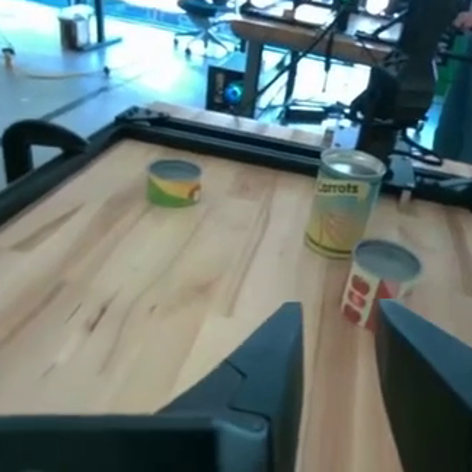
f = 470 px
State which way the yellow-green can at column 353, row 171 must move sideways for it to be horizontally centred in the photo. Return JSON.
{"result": "left"}
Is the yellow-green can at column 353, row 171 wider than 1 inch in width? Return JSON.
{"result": true}
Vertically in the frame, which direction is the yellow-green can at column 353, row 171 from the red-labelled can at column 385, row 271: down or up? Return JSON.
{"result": "up"}
